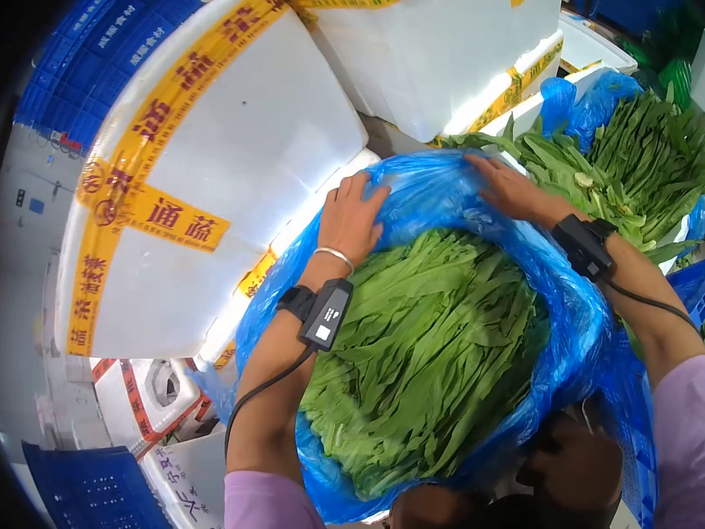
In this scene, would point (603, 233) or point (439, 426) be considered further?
point (439, 426)

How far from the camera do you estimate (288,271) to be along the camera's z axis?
40.9 cm

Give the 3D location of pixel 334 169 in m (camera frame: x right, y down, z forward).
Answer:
(-0.034, -0.164, 0.451)

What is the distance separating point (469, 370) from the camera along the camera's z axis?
1.122 feet

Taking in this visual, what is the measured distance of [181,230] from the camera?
1.031ft

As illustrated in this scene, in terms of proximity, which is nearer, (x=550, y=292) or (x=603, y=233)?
(x=603, y=233)

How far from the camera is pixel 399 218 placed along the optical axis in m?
0.406

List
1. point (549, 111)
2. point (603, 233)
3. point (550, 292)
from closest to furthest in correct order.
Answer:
point (603, 233)
point (550, 292)
point (549, 111)

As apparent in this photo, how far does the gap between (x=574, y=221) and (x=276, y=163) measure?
36.7 centimetres

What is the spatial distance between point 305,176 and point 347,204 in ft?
0.355

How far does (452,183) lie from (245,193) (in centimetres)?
30.8

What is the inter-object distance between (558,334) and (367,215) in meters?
0.333

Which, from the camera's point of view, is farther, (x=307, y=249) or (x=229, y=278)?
(x=229, y=278)

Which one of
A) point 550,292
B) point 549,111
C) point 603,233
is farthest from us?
point 549,111

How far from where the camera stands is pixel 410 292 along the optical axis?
391mm

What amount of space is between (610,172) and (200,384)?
40.31 inches

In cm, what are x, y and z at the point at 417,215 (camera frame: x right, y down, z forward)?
(9.8, -7.5, 40.1)

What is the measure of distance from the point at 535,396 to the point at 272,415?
1.122 feet

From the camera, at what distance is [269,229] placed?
44.5 centimetres

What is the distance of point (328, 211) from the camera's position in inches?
14.45

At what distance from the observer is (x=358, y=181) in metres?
0.359

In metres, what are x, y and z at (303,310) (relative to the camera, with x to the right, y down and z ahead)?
(-0.053, 0.048, 0.286)

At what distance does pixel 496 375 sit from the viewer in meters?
0.314
